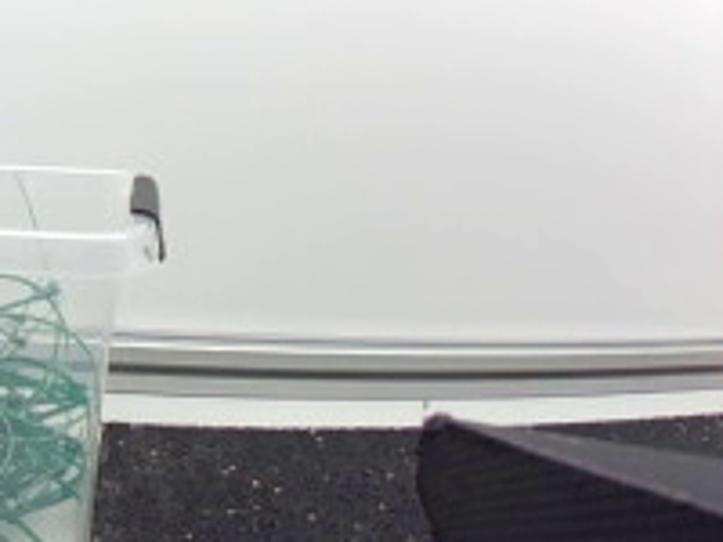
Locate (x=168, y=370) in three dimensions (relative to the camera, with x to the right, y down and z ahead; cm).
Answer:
(-14.3, 7.5, 60.0)

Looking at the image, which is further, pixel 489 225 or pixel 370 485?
pixel 489 225

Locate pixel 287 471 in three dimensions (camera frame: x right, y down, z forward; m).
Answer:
(-0.041, 0.120, 0.479)

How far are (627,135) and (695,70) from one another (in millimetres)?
99

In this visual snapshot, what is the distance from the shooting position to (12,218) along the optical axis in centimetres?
43.6

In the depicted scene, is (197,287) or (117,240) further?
(197,287)

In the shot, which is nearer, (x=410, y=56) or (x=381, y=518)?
(x=381, y=518)

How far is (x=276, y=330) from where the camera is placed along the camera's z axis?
2.145 feet

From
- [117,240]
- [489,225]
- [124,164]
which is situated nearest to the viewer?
[117,240]

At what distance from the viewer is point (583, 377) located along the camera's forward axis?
0.695m

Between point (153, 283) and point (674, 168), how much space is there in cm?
47.4

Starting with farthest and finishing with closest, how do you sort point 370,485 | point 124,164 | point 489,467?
1. point 124,164
2. point 370,485
3. point 489,467

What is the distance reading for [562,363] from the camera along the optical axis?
2.248 ft

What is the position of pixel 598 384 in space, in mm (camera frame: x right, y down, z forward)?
(211, 99, 697)

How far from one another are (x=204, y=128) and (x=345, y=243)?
5.68 inches

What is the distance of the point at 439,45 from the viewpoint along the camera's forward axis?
631mm

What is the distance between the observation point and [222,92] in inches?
23.46

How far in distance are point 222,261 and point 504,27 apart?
11.65 inches

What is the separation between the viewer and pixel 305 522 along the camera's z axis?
42.5 centimetres

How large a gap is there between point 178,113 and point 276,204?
10.3 centimetres

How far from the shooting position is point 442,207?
666 mm

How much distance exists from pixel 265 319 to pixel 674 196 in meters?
0.391

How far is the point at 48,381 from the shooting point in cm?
31.1
